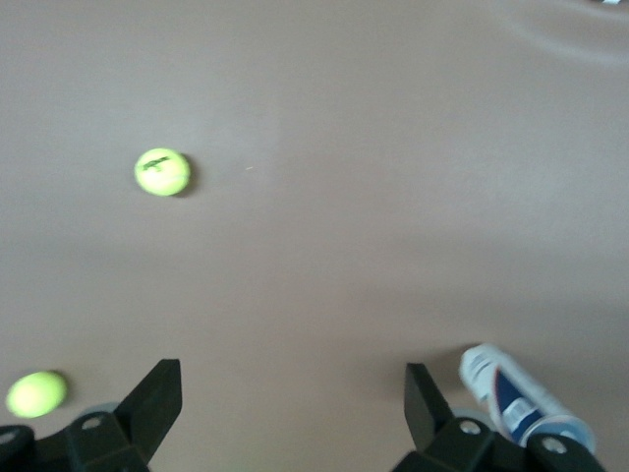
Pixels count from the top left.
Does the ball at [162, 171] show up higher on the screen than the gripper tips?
yes
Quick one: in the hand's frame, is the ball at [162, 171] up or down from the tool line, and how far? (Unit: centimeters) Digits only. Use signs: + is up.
12.5
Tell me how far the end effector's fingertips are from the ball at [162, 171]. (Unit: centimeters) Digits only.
44.8
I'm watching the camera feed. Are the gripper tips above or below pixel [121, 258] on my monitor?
below
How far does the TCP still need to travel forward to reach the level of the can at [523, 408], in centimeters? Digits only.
26.8
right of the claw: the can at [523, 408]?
yes
